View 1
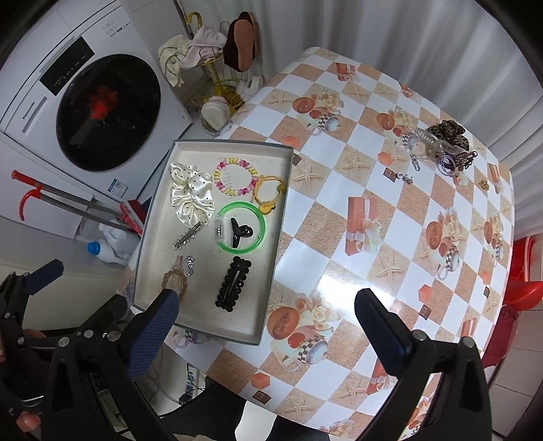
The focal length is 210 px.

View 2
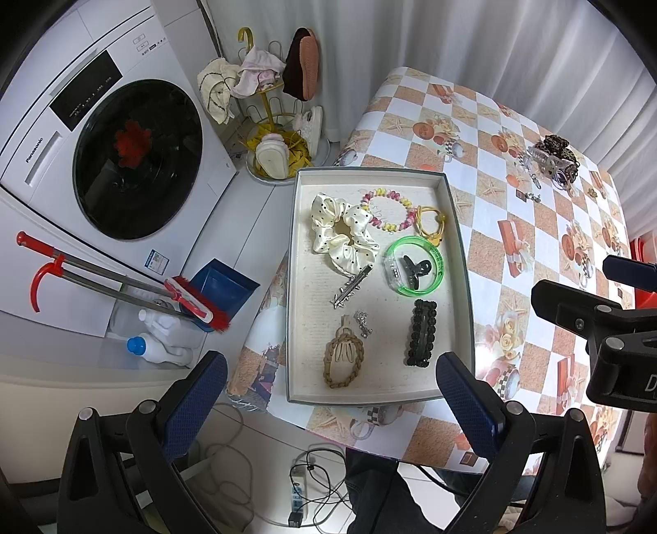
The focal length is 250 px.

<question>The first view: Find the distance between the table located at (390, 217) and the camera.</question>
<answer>301 mm</answer>
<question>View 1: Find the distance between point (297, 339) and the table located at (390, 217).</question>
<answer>244 mm</answer>
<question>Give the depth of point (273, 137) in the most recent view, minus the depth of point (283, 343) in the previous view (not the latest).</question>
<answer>537 mm</answer>
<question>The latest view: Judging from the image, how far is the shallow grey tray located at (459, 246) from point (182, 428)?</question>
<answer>323 mm</answer>
